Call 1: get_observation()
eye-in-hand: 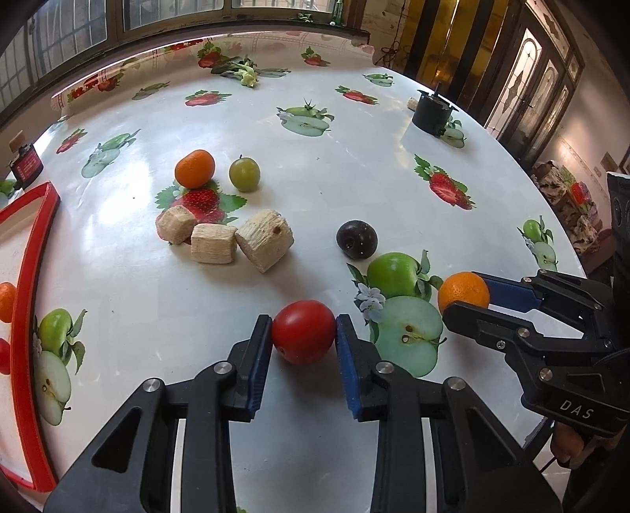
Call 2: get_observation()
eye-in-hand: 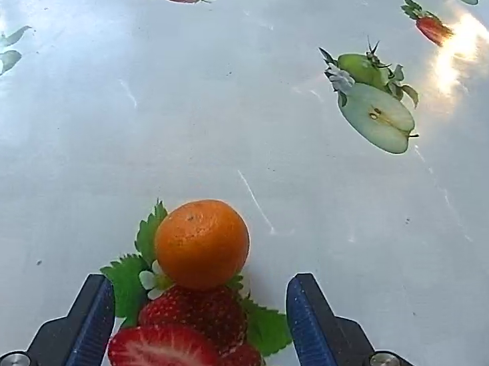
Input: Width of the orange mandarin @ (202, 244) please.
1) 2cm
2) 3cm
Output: 2) 3cm
